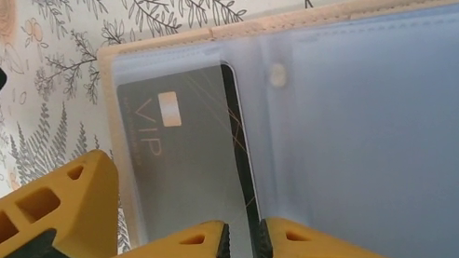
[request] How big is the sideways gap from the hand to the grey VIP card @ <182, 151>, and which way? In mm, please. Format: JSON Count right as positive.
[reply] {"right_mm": -21}
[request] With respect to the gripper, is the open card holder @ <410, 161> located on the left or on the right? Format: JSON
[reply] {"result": "right"}
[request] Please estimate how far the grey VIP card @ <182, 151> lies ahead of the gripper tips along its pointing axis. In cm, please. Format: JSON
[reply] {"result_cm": 4}
